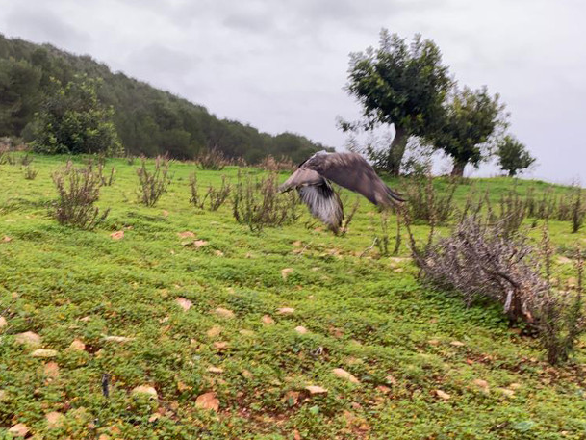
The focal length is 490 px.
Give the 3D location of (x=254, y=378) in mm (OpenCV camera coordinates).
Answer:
(-245, 1008, 3127)

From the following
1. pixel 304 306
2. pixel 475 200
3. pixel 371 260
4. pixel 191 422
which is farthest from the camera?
pixel 475 200

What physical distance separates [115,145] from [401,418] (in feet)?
68.8

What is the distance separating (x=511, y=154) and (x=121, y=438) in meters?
27.0

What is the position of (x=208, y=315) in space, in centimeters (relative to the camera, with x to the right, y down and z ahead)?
(-68, 76, 393)

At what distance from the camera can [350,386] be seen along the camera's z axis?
3144 millimetres

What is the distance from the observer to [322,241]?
673cm

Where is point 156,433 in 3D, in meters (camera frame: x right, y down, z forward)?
(-0.70, 1.09, 2.51)

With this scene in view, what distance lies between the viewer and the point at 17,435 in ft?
7.70

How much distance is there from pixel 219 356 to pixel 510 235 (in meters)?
4.24

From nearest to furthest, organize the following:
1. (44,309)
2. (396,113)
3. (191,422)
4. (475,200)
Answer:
(191,422) → (44,309) → (475,200) → (396,113)

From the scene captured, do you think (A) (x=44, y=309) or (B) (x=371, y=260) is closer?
(A) (x=44, y=309)

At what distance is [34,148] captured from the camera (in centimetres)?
1963

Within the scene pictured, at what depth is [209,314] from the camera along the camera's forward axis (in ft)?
13.0

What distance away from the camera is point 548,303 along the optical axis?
3836 millimetres

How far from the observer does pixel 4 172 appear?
11.4m

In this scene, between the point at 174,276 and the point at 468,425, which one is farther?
the point at 174,276

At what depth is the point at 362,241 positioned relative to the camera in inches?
277

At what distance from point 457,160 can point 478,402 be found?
1731 cm

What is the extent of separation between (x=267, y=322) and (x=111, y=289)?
1325 mm

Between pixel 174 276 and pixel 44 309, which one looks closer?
pixel 44 309

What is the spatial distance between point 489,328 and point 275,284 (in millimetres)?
1993

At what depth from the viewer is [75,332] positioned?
3.33 m
